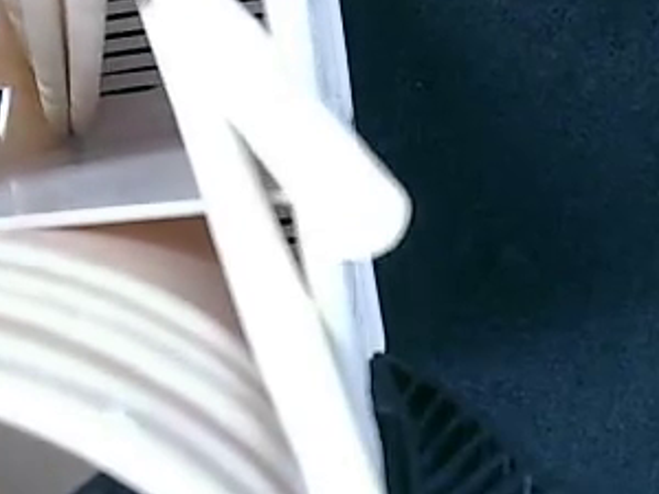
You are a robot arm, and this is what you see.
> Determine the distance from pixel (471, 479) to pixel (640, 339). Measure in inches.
5.6 inches.
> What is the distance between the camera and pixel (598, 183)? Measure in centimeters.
22.6 centimeters.
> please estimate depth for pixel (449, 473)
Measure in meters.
0.108 meters.
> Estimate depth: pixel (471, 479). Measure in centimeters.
10.7 centimeters.
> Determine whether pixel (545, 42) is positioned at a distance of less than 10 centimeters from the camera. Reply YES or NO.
NO.
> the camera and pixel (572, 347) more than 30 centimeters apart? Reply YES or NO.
NO.
